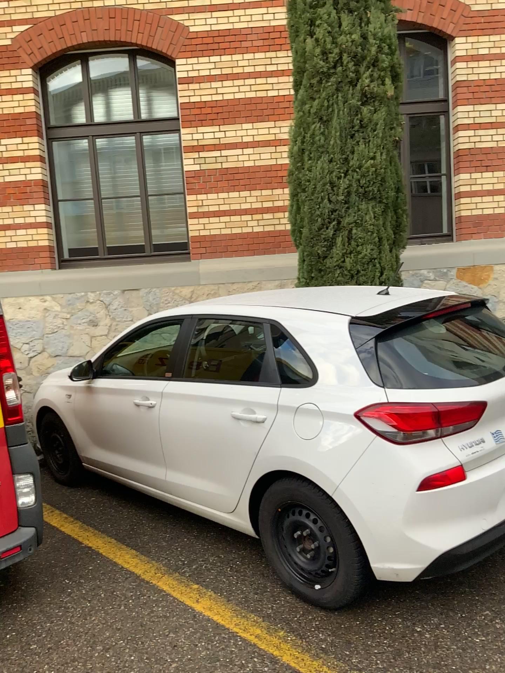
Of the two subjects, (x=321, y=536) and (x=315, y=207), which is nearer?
(x=321, y=536)

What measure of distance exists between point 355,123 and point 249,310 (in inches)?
99.7

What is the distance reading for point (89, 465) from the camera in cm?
425

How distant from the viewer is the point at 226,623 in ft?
8.46

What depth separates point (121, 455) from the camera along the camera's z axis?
3.90 meters

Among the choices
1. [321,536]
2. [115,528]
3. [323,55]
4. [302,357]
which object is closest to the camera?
[321,536]

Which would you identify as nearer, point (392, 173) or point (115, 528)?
point (115, 528)

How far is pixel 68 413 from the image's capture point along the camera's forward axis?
4.37 metres

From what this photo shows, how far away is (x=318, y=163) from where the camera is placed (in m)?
4.89

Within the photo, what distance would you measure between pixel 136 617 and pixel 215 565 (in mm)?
542

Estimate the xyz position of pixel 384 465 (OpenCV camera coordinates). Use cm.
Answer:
(56, 57, 235)

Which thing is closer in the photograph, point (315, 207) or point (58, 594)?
point (58, 594)

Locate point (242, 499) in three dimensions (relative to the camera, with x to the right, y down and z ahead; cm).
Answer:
(-5, 90, 295)

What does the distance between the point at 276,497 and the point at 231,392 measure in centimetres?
59

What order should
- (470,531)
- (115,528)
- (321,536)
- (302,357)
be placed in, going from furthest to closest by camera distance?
(115,528) > (302,357) > (321,536) > (470,531)

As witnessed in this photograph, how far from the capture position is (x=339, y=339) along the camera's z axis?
267 centimetres

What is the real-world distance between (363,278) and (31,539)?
333cm

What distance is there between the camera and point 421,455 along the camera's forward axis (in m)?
2.33

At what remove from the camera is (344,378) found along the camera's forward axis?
2.57 metres

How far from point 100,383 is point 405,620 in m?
2.46

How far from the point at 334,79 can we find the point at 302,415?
10.9 feet

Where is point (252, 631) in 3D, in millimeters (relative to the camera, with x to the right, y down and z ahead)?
(5, 1354, 2512)

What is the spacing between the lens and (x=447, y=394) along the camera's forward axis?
2402 millimetres
